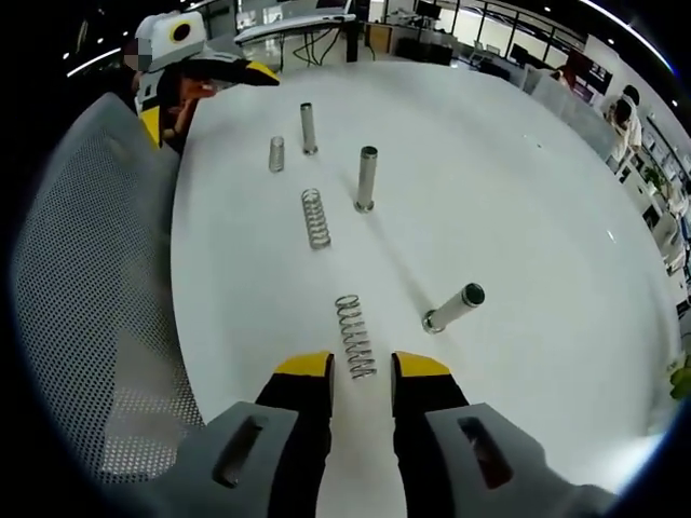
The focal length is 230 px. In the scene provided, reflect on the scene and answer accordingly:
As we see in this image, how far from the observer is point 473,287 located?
0.099 meters

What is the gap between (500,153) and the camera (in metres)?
0.268

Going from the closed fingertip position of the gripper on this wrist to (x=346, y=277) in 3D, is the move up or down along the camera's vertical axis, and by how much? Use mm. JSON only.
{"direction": "up", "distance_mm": 46}

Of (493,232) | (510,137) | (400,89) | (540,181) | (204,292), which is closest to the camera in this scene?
(204,292)

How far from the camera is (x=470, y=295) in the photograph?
0.098 m

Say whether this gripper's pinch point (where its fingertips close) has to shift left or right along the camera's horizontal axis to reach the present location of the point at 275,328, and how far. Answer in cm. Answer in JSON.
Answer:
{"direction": "left", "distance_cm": 5.6}

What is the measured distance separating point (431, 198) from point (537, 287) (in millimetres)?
135

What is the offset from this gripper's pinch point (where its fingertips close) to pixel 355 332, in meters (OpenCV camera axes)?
(-0.003, -0.012, 0.016)

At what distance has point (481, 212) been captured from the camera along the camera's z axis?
20.1cm

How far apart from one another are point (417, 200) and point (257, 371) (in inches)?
7.52

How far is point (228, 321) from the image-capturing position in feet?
0.460

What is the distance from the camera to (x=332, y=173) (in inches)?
8.51

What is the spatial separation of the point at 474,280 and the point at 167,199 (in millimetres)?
341

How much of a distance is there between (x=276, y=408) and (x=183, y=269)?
6.33 inches

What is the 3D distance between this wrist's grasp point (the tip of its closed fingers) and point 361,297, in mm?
44

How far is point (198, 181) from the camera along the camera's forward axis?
0.698 feet

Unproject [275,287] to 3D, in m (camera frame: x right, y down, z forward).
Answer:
(-0.056, 0.022, 0.155)

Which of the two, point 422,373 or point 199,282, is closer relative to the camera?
point 422,373

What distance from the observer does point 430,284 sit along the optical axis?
160mm

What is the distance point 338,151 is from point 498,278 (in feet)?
0.674

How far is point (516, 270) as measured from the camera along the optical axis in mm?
169

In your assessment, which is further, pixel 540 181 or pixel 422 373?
pixel 540 181

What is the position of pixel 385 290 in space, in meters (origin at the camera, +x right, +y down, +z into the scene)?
(0.022, 0.024, 0.157)

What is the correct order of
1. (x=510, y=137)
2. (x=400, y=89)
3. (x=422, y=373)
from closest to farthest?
(x=422, y=373)
(x=510, y=137)
(x=400, y=89)

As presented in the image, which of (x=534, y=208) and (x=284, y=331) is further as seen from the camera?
(x=534, y=208)

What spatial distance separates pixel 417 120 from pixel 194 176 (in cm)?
31.6

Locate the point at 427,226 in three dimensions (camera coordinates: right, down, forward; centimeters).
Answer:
(6.2, -2.6, 18.7)
